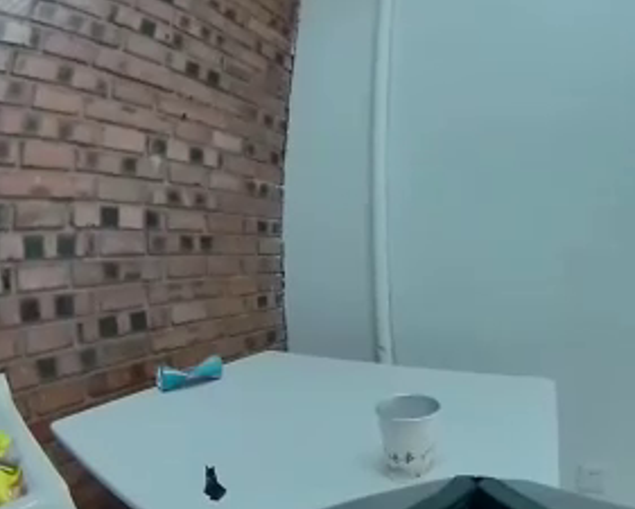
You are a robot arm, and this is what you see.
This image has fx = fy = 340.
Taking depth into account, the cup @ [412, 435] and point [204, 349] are 812 mm apart.
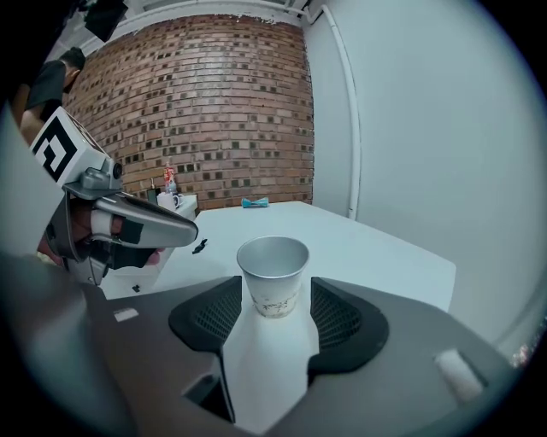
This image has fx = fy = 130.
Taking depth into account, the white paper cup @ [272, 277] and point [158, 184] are 932 mm apart.
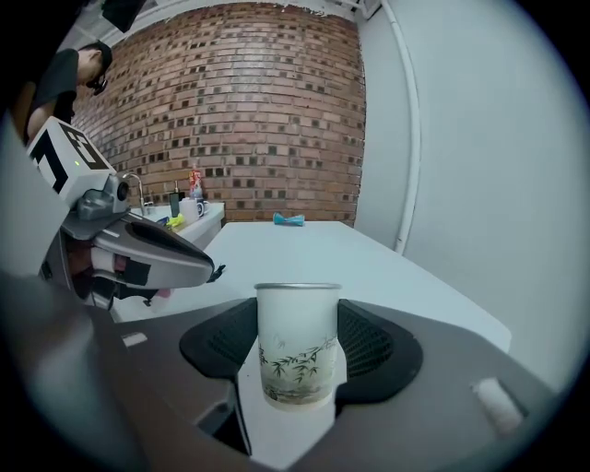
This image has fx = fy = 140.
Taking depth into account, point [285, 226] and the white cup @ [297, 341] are 549 mm apart.
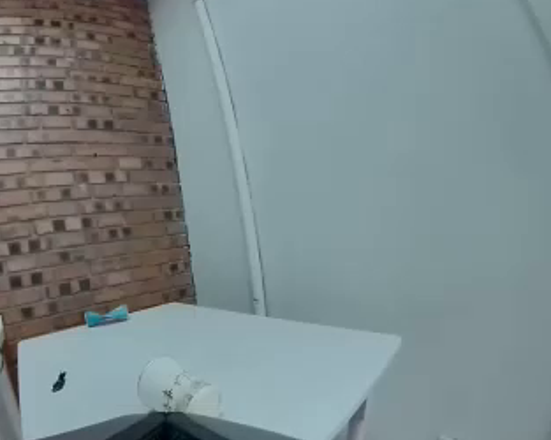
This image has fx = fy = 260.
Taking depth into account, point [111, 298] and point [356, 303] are 847 mm apart.
